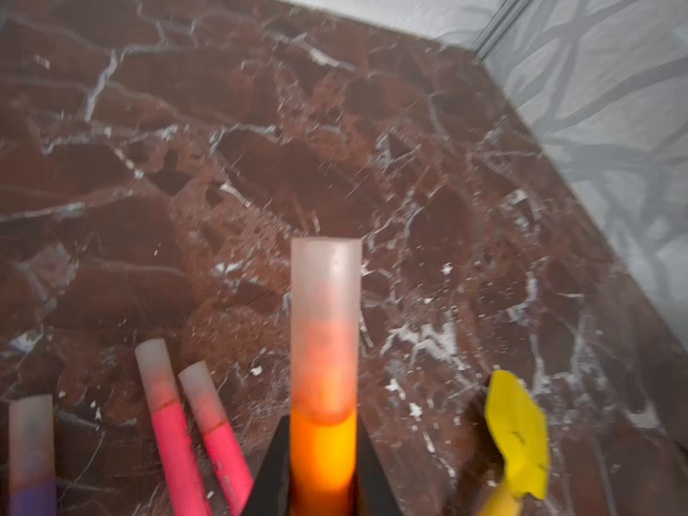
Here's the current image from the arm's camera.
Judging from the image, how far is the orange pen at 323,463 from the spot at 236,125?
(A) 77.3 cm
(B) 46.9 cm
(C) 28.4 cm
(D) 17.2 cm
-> (C)
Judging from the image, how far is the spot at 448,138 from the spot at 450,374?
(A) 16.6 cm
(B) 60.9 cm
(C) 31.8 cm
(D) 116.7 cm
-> (C)
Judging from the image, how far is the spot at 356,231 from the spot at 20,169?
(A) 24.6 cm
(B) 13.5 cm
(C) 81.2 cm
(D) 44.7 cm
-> (A)
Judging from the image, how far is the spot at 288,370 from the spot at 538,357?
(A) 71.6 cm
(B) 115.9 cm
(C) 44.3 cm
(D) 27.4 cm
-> (D)
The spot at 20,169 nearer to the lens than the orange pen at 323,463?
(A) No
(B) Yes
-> (A)
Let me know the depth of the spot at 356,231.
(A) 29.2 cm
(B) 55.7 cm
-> (A)
